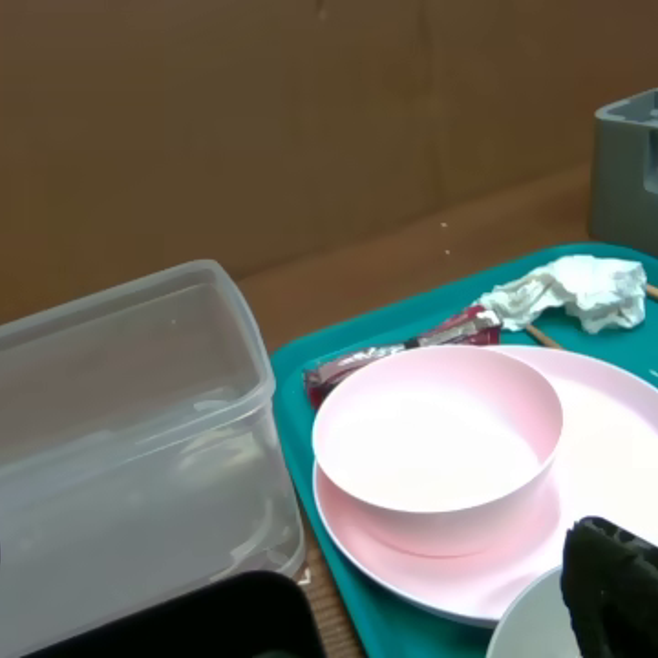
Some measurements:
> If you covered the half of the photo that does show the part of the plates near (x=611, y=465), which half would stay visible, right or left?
left
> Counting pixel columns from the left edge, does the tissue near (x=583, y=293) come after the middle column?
yes
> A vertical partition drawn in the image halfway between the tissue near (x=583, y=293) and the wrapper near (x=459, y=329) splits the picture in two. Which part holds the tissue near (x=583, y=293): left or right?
right
